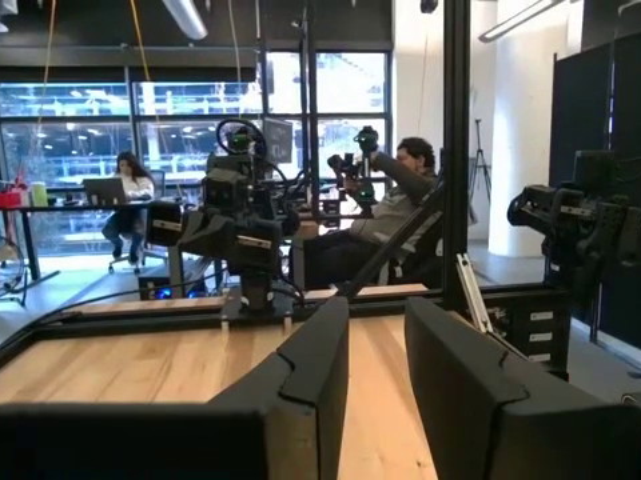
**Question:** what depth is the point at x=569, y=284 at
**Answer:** 0.817 m

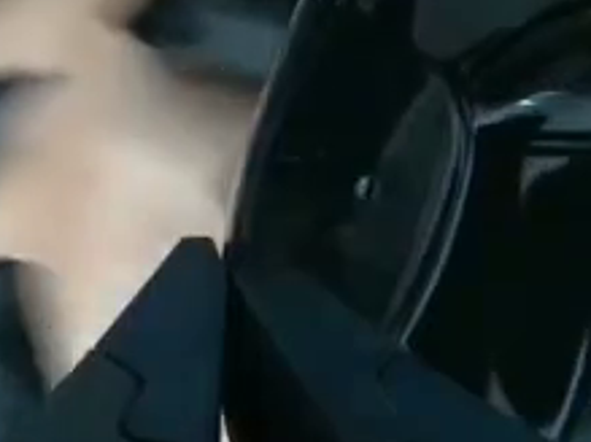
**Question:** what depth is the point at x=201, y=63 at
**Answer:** 0.361 m

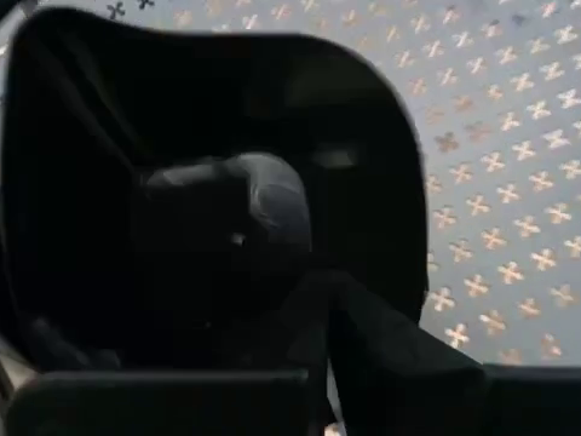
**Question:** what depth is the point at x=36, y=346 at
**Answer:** 0.113 m

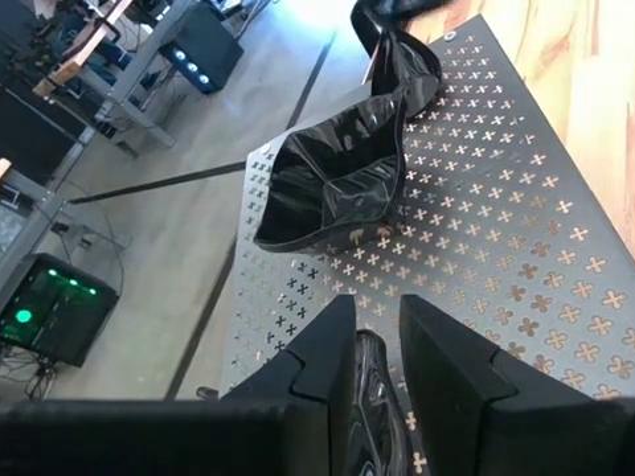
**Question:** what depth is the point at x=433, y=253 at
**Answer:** 0.211 m

